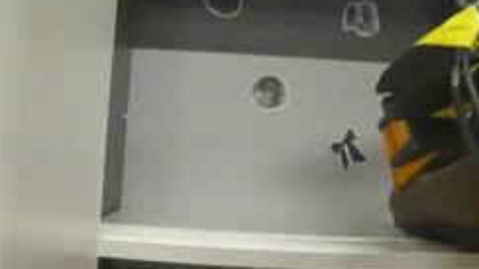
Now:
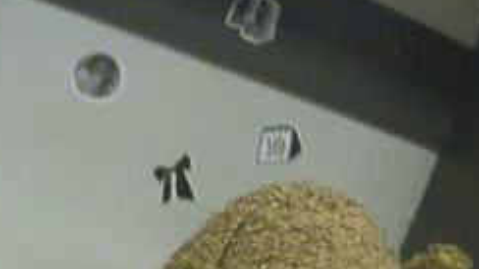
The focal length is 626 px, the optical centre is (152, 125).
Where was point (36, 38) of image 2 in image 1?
[217, 79]
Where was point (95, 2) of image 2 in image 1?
[248, 42]
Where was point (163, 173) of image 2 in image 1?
[338, 147]
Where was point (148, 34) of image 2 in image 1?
[293, 53]
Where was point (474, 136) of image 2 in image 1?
out of view
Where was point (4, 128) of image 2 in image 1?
[218, 148]
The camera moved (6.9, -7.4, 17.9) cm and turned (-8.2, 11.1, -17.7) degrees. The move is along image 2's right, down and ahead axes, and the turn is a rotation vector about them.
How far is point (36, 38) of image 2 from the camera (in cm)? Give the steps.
Same point in image 1: (217, 79)
Lens distortion: too large to triangulate
Estimated depth ≈ 51.6 cm
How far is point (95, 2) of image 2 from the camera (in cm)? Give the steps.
Same point in image 1: (248, 42)
Lens distortion: too large to triangulate
Estimated depth ≈ 51.4 cm
